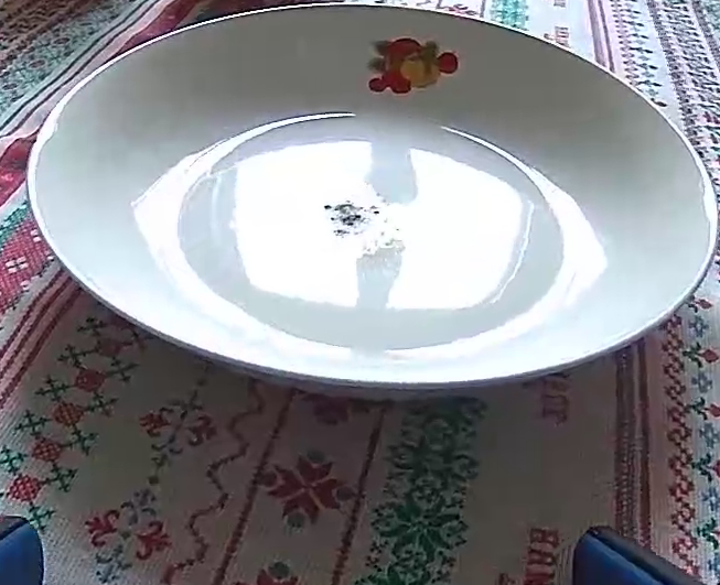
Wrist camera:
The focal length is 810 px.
1. Depth reading at the spot at (227, 75)?
Roughly 268 millimeters
2. What is the distance between the camera and the spot at (516, 255)?
Roughly 227 millimeters
3. Depth reading at the spot at (473, 226)?
Roughly 236 millimeters
4. Can you tell how far the spot at (250, 513) is from the camera?
Roughly 161 millimeters
5. How far is the spot at (257, 288) located from the spot at (250, 513)?
Roughly 69 millimeters
6. I want to know how far the spot at (540, 472) is from the camera.
Roughly 173 millimeters
7. Is the distance from the camera to the spot at (257, 288) greater than the distance to the spot at (473, 9)? Yes or no?
No
